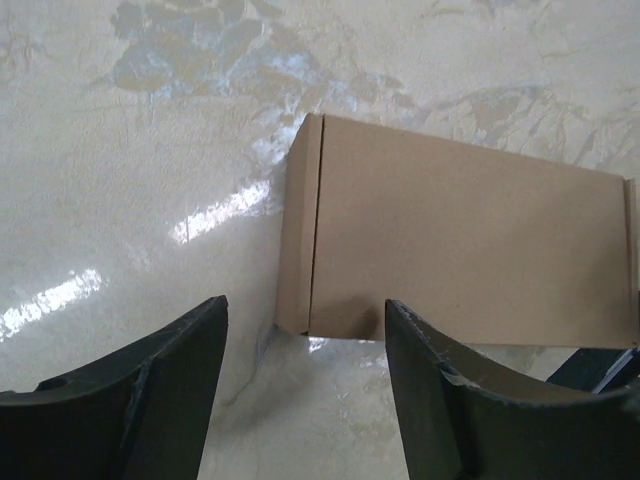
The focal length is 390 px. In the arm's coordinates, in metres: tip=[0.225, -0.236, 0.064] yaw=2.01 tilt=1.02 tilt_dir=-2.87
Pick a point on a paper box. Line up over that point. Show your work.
Paper box: pixel (460, 251)
Spot straight below the gripper: (303, 307)
Error right in the picture ≈ 0.069 m
Error up in the picture ≈ 0.025 m
Picture right, in the arm's axes = (cos(yaw), sin(yaw)) = (cos(2.01), sin(2.01)) = (-0.425, 0.905)
Picture up, in the arm's axes = (-sin(yaw), cos(yaw)) = (-0.905, -0.425)
Move = error right × picture right + error up × picture up = 0.069 × (-0.425, 0.905) + 0.025 × (-0.905, -0.425) = (-0.052, 0.052) m
Goal = tip + move = (0.225, -0.236) + (-0.052, 0.052) = (0.173, -0.184) m
Length of the move = √((-0.052)² + 0.052²) = 0.074 m
Lined up to begin with (within 0.02 m)? 0.074 ≥ 0.02, so no
